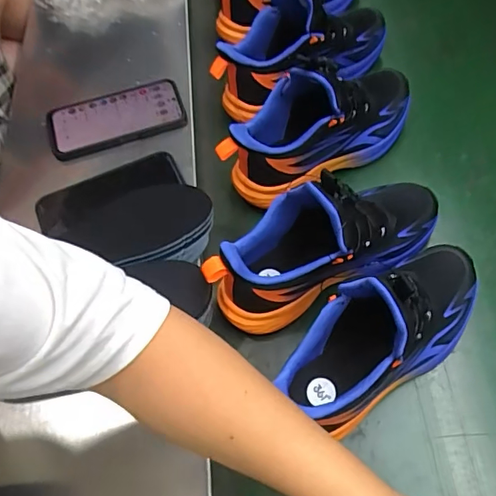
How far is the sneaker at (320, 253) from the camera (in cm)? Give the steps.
Opposite edges: (218, 306), (430, 190)
Actual span across the view ≈ 24.2 cm
Apparent span = √((430 − 218)² + (306 − 190)²) = 242 px
Focal length ≈ 480 px
Depth = focal length × actual span / apparent span = 480 × 24.2 / 242 = 48.0 cm
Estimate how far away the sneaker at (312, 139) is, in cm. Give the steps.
Opposite edges: (221, 160), (407, 78)
Actual span across the view ≈ 23.6 cm
Apparent span = √((407 − 221)² + (160 − 78)²) = 203 px
Depth = focal length × actual span / apparent span = 480 × 23.6 / 203 = 55.8 cm
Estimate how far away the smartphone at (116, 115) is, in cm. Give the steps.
Opposite edges: (49, 139), (181, 100)
Actual span across the view ≈ 17.6 cm
Apparent span = √((181 − 49)² + (139 − 100)²) = 138 px
Depth = focal length × actual span / apparent span = 480 × 17.6 / 138 = 61.2 cm
